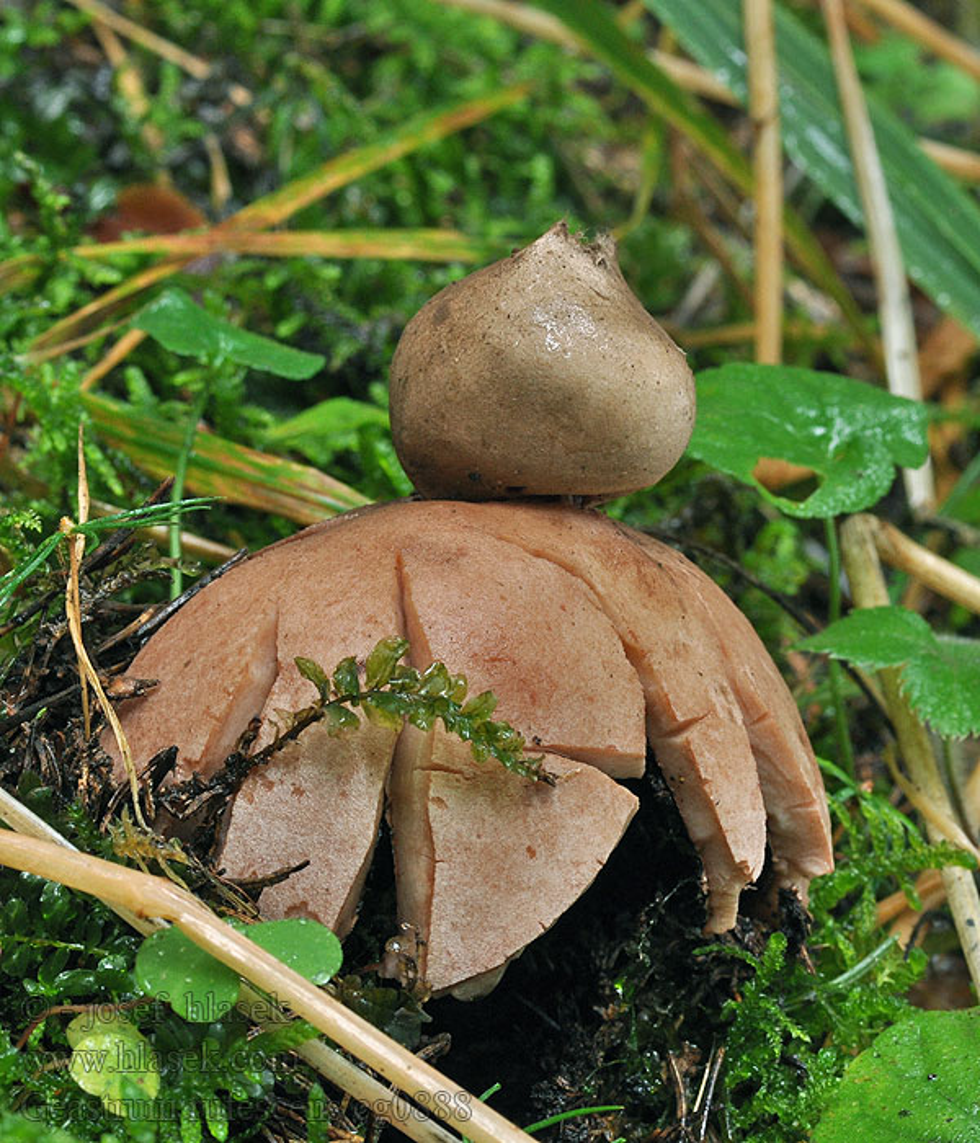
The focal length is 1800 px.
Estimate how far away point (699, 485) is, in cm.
17.7
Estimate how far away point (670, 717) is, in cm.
11.5
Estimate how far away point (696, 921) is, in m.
0.12
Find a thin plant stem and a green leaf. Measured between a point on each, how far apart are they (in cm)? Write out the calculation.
Thin plant stem: pixel (833, 663), depth: about 14.6 cm
Green leaf: pixel (807, 431), depth: about 14.6 cm
Offset in the image plane: about 1.9 cm
Depth offset = 14.6 - 14.6 = 0.0 cm
Distance = sqrt(offset in the image plane^2 + depth offset^2) = sqrt(1.9^2 + 0.0^2) = 1.9 cm
